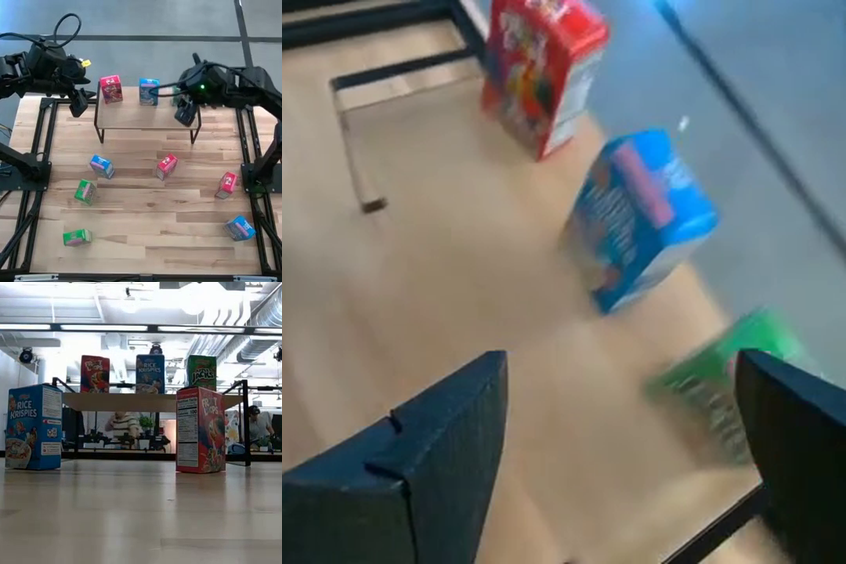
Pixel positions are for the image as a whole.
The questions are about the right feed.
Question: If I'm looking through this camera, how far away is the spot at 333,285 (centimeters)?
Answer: That's 49.9 cm.

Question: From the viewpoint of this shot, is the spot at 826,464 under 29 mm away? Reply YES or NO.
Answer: NO

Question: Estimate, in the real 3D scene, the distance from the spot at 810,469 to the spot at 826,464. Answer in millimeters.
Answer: About 5 mm.

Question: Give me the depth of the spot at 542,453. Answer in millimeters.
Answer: Approximately 338 mm.

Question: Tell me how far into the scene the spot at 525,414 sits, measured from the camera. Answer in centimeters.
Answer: The depth is 34.6 cm.

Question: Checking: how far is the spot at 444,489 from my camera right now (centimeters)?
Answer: The spot at 444,489 sits about 7.1 cm away.

